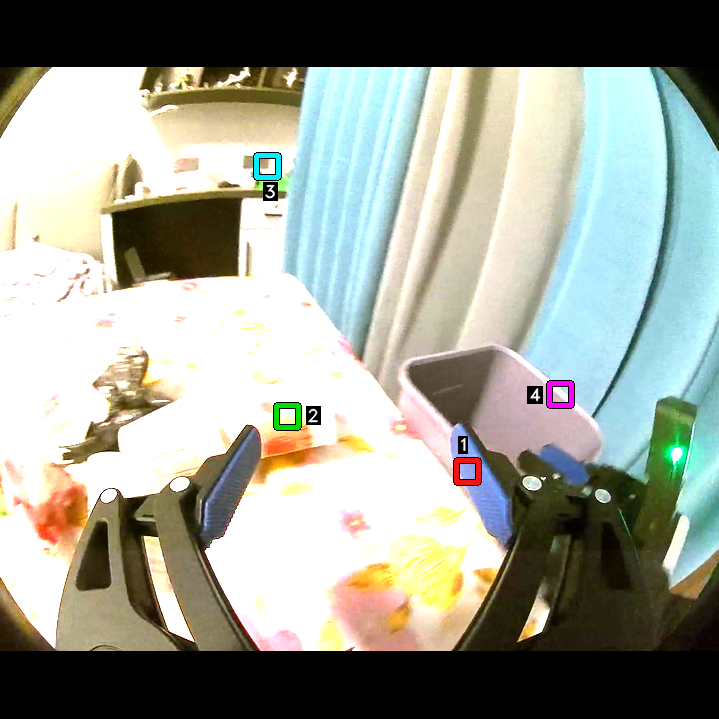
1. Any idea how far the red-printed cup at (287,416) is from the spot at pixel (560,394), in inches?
The distance is about 14.2 inches.
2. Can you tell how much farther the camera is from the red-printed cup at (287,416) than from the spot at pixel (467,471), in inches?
Looks like 4.0 inches.
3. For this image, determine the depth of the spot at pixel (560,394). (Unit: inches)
It's about 12.6 inches away.
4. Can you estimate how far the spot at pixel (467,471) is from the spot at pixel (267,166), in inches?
Close to 75.9 inches.
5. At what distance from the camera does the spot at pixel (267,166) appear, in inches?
55.2 inches.
